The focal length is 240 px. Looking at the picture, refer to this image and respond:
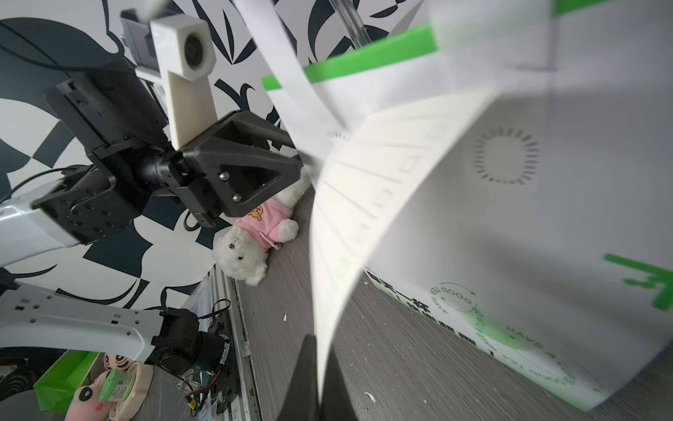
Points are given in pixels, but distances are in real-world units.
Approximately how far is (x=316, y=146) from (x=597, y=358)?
18.0cm

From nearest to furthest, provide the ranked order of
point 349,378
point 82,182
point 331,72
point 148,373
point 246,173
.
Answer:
point 331,72 < point 246,173 < point 82,182 < point 349,378 < point 148,373

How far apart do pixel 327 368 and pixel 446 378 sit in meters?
0.249

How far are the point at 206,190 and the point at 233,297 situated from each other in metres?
0.464

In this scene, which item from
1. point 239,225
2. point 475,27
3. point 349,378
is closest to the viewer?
point 475,27

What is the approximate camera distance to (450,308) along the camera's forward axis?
18.9cm

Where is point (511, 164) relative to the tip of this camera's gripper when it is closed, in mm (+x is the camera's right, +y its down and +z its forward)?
(53, -63, -29)

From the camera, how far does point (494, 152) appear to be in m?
0.067

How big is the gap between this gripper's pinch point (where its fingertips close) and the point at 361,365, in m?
0.264

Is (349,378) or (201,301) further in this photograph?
(201,301)

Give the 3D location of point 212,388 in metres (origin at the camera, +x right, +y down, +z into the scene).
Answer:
(-0.221, 0.325, 0.465)

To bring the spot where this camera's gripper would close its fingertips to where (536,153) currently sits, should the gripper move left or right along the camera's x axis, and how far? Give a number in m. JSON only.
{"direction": "right", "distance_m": 0.054}

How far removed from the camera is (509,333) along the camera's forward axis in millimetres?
156

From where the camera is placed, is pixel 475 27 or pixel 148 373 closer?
pixel 475 27

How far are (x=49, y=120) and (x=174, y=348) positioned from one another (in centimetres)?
51.6

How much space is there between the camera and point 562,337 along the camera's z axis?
0.122m

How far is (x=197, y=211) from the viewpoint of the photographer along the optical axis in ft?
0.672

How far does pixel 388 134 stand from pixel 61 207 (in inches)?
13.12

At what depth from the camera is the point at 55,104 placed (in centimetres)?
19.4

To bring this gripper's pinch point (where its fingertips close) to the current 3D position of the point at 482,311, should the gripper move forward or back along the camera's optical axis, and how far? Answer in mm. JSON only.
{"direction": "forward", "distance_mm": 60}

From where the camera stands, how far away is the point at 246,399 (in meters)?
0.409

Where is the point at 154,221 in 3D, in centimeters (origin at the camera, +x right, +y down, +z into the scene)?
(-46.4, 2.3, 64.5)

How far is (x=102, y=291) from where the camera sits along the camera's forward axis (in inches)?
26.08

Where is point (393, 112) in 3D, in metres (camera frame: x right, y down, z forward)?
(0.023, -0.031, 0.078)

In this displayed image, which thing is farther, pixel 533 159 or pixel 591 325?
pixel 591 325

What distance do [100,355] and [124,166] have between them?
0.853 m

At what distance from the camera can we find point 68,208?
241 millimetres
